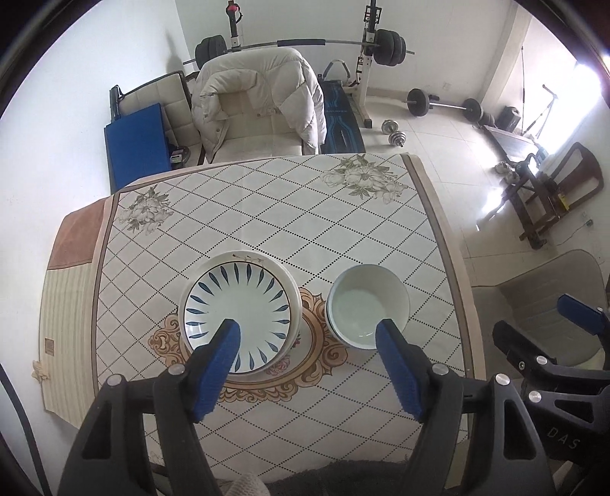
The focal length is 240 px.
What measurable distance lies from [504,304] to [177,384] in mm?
987

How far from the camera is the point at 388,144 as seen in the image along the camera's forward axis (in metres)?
1.533

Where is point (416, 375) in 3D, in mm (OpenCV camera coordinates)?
(43, 45, 75)

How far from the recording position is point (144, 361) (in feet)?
1.132

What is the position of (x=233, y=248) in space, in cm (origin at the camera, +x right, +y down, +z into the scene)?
(-13.9, -2.2, 43.2)

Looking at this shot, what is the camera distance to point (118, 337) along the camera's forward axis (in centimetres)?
35.9

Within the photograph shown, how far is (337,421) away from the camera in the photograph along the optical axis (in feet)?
1.031

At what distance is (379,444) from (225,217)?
0.524 m

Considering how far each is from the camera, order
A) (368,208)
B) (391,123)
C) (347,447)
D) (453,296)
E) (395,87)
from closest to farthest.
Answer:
1. (347,447)
2. (453,296)
3. (368,208)
4. (391,123)
5. (395,87)

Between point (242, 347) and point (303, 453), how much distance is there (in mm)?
213

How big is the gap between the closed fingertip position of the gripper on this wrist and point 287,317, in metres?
0.221

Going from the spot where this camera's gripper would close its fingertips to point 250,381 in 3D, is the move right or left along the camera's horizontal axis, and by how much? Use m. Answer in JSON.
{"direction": "left", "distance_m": 0.092}

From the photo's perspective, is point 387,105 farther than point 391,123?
Yes

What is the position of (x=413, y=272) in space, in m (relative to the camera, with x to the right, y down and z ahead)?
(0.201, 0.024, 0.409)

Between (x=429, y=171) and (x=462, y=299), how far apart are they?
1.407m

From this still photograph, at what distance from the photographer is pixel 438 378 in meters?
0.071

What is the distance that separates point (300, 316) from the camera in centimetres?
34.8

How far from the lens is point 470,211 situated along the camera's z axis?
1.326 meters

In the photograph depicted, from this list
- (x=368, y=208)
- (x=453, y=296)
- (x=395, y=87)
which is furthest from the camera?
(x=395, y=87)

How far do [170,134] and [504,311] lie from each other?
1.669 metres

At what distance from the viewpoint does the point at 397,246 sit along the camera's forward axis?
1.411 ft

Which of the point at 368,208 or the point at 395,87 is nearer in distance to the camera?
the point at 368,208

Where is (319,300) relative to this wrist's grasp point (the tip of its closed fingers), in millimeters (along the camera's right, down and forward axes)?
(22, 34, 264)

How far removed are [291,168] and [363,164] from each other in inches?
6.70

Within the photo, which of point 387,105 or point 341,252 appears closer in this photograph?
point 341,252

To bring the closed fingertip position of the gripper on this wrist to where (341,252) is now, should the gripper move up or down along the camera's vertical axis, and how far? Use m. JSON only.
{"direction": "up", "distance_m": 0.047}

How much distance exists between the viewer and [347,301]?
0.351 m
